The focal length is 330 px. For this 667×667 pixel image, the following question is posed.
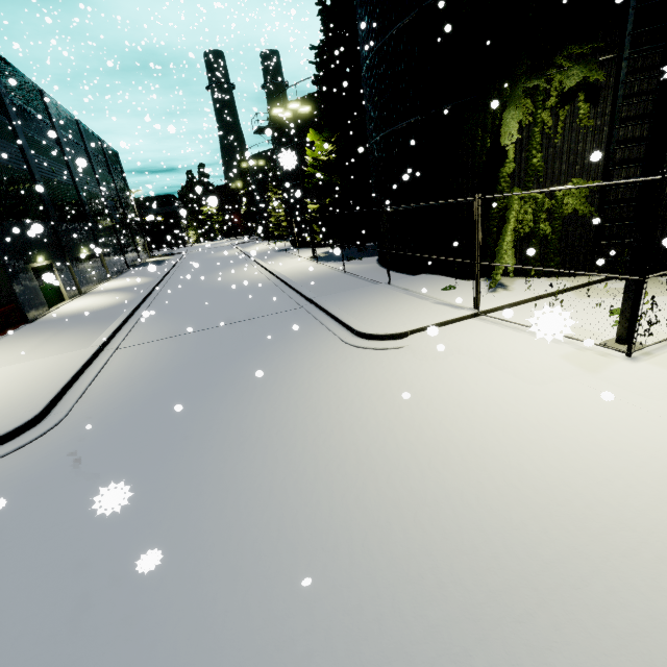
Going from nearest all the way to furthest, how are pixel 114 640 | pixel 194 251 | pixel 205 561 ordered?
pixel 114 640, pixel 205 561, pixel 194 251

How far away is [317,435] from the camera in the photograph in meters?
5.46

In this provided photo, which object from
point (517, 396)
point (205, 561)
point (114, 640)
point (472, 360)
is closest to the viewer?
point (114, 640)

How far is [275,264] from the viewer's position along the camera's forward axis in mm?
26812

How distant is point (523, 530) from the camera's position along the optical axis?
3492 millimetres

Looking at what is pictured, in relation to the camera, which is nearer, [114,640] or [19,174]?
[114,640]

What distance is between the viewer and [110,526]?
169 inches

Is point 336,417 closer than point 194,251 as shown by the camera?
Yes

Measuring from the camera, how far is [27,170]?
2111cm

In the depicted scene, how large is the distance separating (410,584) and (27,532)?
16.1ft

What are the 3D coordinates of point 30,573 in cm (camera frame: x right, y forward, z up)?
(-346, 381, -274)

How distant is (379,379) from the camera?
689cm

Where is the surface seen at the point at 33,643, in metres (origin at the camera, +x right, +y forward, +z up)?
(-2.81, 3.12, -2.90)

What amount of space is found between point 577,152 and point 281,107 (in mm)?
18507

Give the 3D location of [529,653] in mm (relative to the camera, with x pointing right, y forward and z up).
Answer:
(1516, 2574, -2474)

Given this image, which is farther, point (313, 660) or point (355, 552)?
point (355, 552)

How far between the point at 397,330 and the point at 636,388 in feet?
15.2

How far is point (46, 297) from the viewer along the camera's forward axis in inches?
782

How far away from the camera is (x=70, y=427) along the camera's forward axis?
22.3ft

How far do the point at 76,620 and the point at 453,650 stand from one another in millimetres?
3533

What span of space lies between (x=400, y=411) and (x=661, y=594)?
347 centimetres

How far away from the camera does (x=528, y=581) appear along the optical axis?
3.05 metres

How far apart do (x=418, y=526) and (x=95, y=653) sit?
3.23 meters
